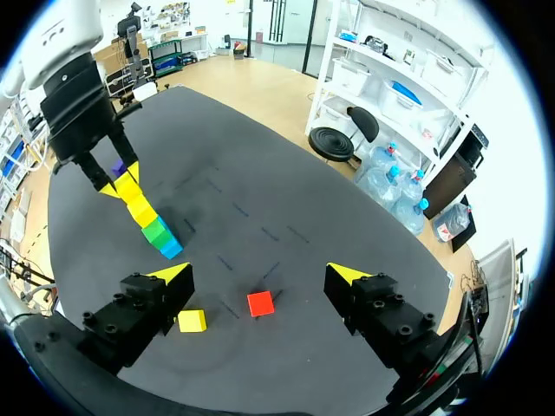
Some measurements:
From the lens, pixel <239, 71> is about 255.7cm away.
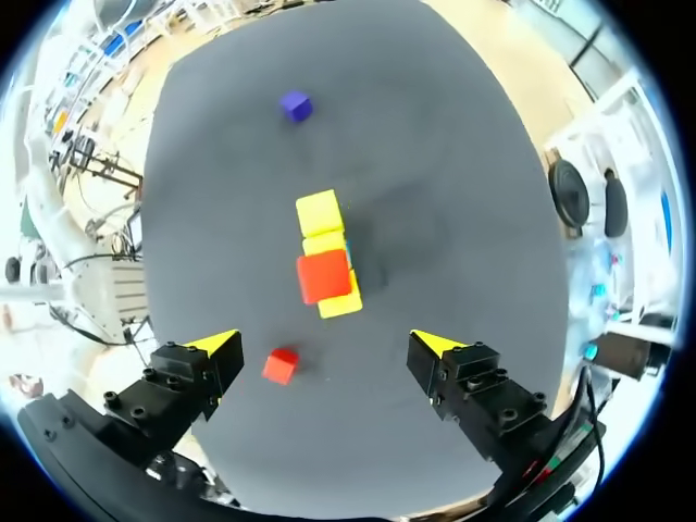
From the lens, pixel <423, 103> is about 25.4cm away.
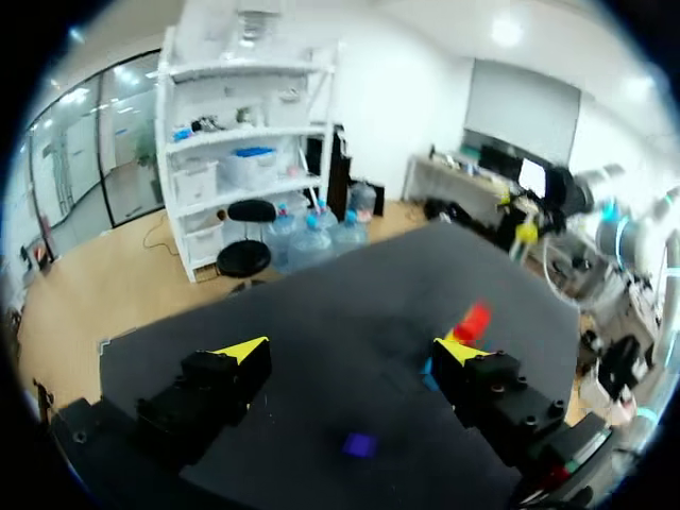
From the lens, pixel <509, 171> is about 195.5cm away.
